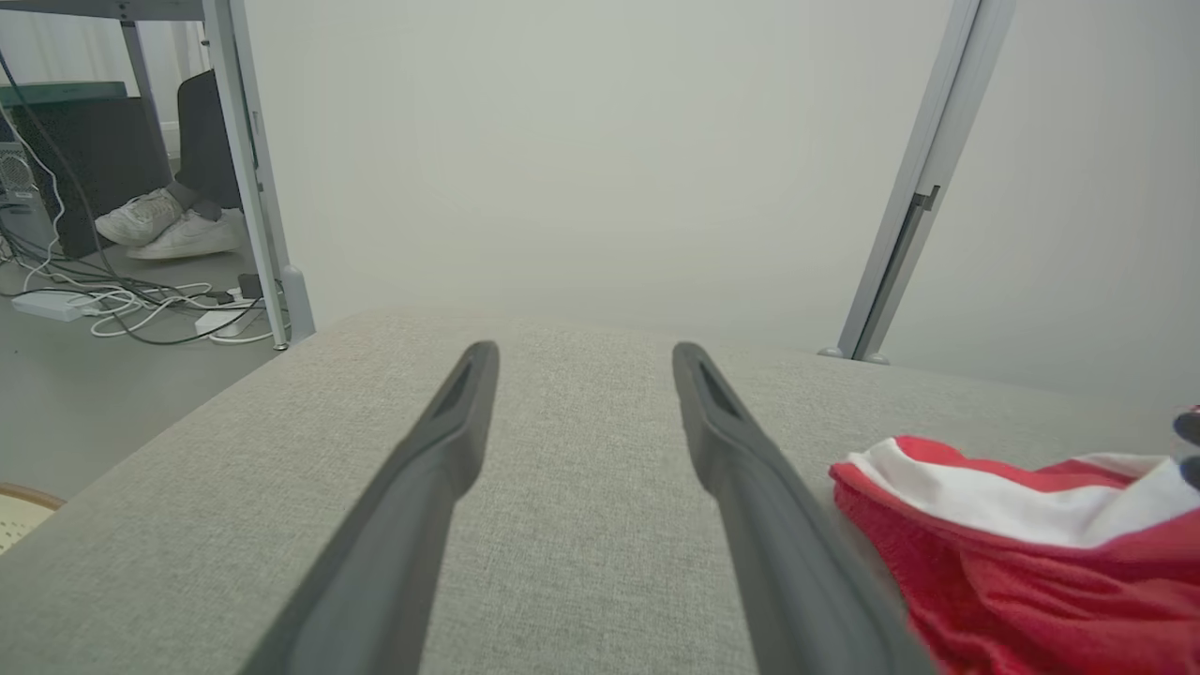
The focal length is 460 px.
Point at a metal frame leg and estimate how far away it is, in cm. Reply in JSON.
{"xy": [222, 64], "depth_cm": 72.5}
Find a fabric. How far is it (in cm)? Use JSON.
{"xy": [1043, 559], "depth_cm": 15.8}
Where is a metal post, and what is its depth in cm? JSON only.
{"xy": [135, 57], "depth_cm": 135.7}
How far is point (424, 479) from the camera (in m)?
0.071
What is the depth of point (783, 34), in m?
0.563
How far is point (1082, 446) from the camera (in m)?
0.327
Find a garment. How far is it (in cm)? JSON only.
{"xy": [206, 174], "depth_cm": 142.3}
